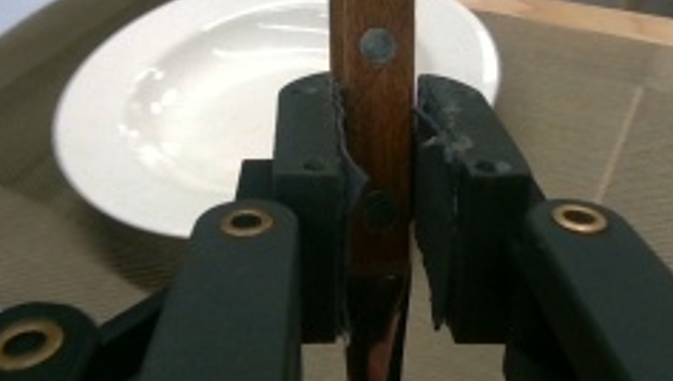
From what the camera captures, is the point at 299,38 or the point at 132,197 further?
the point at 299,38

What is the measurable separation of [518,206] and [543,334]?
1.6cm

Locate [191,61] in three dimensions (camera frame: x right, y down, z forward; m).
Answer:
(-0.082, -0.073, 0.344)

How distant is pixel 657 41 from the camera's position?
37.4cm

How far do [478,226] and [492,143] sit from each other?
1.3 centimetres

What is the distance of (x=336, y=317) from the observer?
85 millimetres

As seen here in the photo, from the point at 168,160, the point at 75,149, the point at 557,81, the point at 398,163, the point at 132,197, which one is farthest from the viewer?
the point at 557,81

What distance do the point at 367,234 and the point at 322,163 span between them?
22 mm

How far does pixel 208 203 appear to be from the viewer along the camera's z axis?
0.826 feet

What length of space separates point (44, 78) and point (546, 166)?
0.306 meters

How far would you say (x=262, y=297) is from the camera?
0.061 m

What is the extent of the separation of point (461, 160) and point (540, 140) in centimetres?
23.3

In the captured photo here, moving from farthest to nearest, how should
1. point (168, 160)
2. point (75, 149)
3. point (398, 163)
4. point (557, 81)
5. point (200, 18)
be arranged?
point (200, 18)
point (557, 81)
point (168, 160)
point (75, 149)
point (398, 163)

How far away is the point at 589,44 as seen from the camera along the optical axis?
1.149 feet

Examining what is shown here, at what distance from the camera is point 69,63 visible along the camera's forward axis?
1.292 ft

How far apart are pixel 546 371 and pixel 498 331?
0.012 m

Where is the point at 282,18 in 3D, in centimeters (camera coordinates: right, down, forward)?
(-3.2, -10.2, 36.0)

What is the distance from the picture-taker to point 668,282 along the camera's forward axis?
6.4cm

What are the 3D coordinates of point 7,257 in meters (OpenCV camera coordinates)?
(-0.149, 0.030, 0.280)

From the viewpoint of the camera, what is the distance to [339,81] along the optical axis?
0.309 ft

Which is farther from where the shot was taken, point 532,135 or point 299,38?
point 299,38

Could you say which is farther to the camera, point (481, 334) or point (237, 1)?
point (237, 1)

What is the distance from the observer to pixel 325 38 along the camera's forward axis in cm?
35.3
